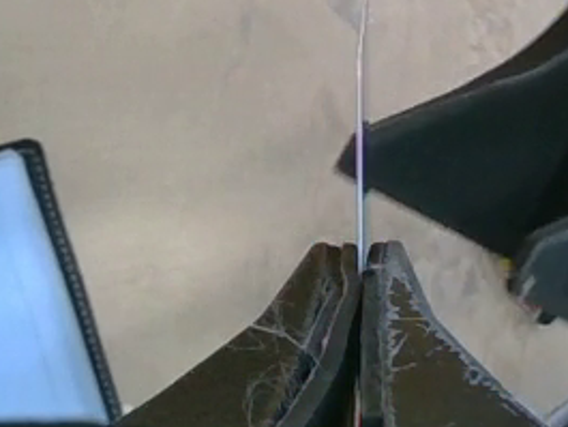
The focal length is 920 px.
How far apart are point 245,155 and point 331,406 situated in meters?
0.29

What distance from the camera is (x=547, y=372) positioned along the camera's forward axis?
576 millimetres

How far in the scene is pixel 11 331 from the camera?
0.917ft

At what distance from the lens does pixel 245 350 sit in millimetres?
99

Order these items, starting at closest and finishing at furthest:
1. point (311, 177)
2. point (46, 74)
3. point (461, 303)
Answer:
point (46, 74) → point (311, 177) → point (461, 303)

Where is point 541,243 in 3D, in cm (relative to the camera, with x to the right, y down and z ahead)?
(5.2, 0.6, 18.4)

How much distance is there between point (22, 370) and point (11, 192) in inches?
2.01

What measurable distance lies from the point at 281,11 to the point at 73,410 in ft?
0.65

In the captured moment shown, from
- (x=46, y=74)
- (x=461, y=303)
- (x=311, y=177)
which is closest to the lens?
(x=46, y=74)

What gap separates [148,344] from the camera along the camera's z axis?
1.085 ft

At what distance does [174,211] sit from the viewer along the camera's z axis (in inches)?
13.66

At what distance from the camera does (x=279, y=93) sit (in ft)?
1.31

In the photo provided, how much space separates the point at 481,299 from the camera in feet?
1.71

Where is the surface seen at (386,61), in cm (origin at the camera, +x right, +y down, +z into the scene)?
(5.4, -7.9, 47.2)

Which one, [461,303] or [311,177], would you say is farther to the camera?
[461,303]

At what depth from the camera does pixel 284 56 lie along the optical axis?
408mm

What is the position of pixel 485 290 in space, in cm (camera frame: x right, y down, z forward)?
(11.6, 4.4, 52.4)

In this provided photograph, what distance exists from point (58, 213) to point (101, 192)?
0.02m

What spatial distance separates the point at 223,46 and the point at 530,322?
0.964 feet

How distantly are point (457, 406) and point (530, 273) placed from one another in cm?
10.7

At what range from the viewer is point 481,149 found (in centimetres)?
25.8
